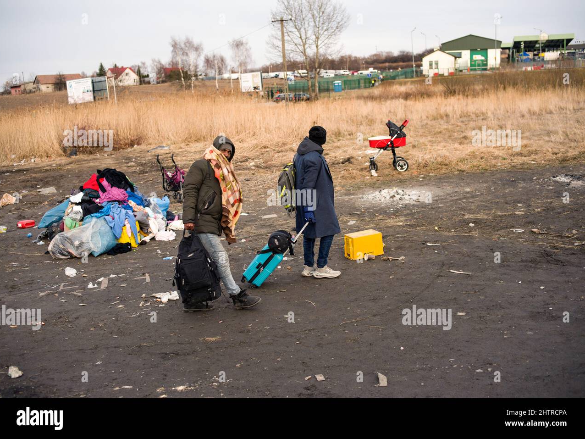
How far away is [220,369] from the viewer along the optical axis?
417 cm

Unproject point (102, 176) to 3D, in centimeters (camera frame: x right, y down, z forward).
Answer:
(-329, -75, 865)

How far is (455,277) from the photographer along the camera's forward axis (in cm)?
596

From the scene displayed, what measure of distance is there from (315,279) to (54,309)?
123 inches

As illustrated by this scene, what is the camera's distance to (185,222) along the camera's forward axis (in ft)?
16.8

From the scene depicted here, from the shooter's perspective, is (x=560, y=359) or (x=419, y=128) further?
(x=419, y=128)

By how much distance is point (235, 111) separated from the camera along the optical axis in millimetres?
20590

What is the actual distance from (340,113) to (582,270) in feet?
54.1

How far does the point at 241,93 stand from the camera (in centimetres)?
2470

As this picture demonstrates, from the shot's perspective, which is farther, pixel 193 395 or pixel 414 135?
pixel 414 135

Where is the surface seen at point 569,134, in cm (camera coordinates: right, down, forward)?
(783, -240, 1414)

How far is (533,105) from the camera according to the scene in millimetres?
19408

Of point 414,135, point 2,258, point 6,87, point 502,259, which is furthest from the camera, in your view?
point 6,87

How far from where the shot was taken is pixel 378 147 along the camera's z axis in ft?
39.8

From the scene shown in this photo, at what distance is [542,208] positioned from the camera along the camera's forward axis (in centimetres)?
846

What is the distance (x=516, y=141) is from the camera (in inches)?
561

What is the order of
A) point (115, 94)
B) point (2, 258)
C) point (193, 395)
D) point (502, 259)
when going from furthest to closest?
1. point (115, 94)
2. point (2, 258)
3. point (502, 259)
4. point (193, 395)

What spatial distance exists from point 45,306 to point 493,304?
200 inches

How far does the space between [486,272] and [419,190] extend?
4.71 m

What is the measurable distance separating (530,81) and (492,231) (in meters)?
20.4

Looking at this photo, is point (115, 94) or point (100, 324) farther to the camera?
point (115, 94)

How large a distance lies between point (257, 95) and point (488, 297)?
20725 millimetres

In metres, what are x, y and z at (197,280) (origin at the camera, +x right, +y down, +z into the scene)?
(-1.00, 0.64, 5.25)
